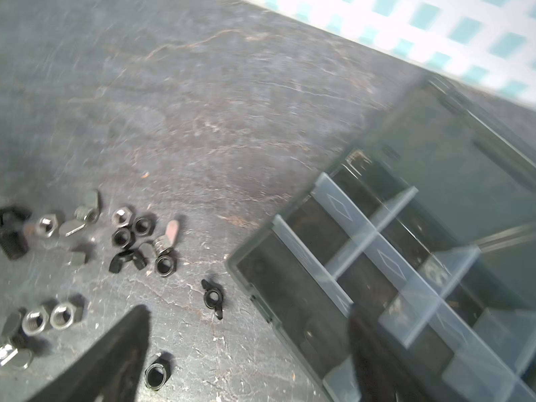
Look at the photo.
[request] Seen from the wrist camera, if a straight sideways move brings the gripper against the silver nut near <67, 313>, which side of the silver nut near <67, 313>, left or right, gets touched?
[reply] Right
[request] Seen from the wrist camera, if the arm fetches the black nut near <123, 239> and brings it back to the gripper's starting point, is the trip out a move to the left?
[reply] Yes
